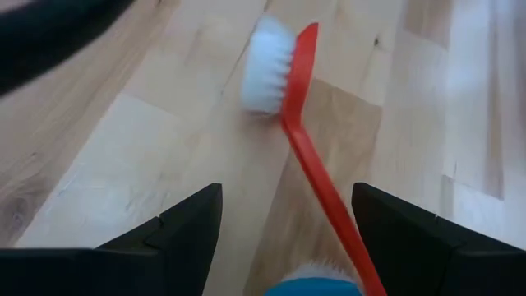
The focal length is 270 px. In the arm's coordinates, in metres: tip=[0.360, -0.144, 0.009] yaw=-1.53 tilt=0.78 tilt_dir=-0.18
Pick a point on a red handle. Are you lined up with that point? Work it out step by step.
Red handle: pixel (316, 178)
Going straight down, the gripper lands at: (278, 206)
Gap right in the picture: about 0.012 m
Gap up in the picture: about 0.009 m
Picture right, in the arm's axes = (cos(yaw), sin(yaw)) = (cos(-1.53), sin(-1.53)) = (0.041, -0.999)
Picture up, in the arm's axes = (-sin(yaw), cos(yaw)) = (0.999, 0.041)
Move = gap right * picture right + gap up * picture up = 0.012 * (0.041, -0.999) + 0.009 * (0.999, 0.041) = (0.009, -0.012) m
Goal = tip + move = (0.360, -0.144) + (0.009, -0.012) = (0.369, -0.156) m
Length of the move = sqrt(0.009^2 + (-0.012)^2) = 0.015 m
Lined up (within 0.02 m)? 0.015 < 0.02, so yes
